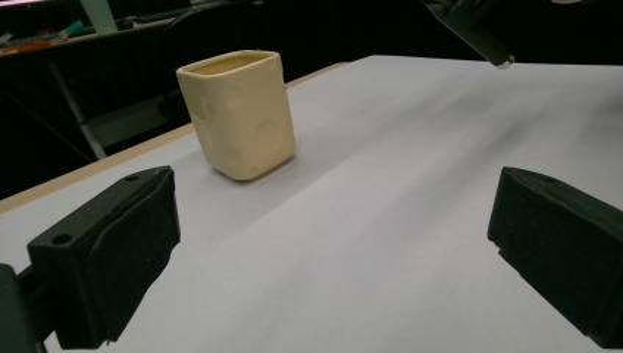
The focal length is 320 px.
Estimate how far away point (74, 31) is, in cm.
103.9
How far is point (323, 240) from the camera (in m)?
0.240
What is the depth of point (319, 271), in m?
0.215
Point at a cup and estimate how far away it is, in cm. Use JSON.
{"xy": [232, 86], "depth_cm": 27.0}
